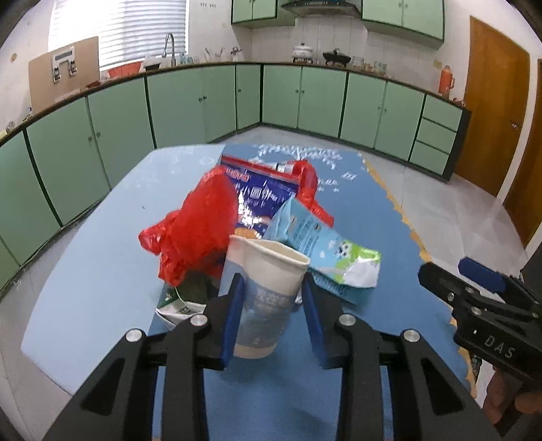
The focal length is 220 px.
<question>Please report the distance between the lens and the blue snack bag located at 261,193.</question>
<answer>The blue snack bag located at 261,193 sits 21.4 centimeters from the camera.</answer>
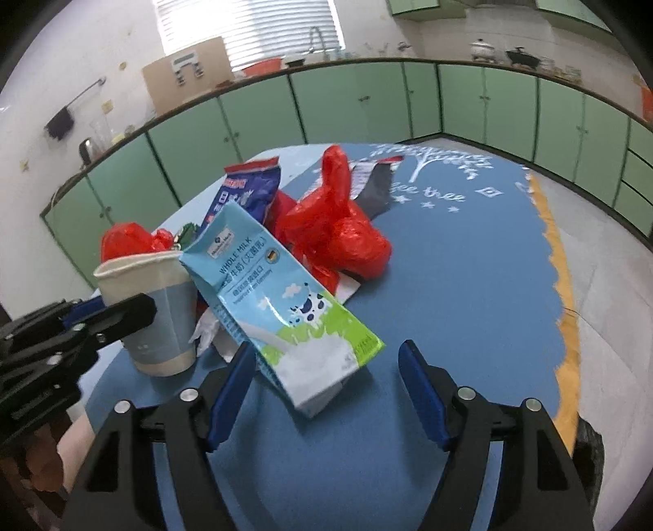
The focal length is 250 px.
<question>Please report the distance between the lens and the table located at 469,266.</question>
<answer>The table located at 469,266 sits 16.9 centimeters from the camera.</answer>
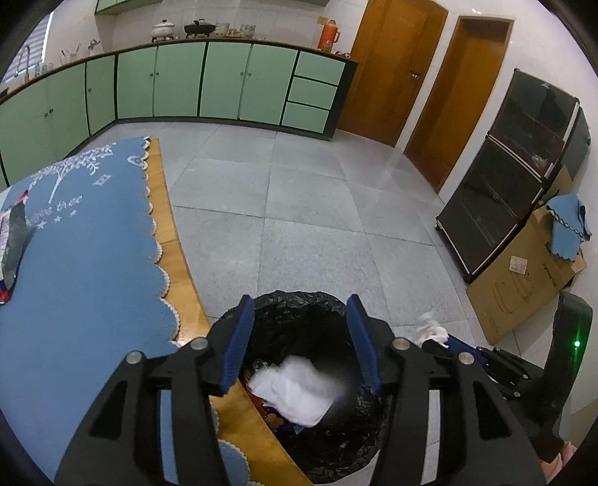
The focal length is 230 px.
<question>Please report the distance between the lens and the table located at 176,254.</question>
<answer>The table located at 176,254 sits 18.7 centimeters from the camera.</answer>
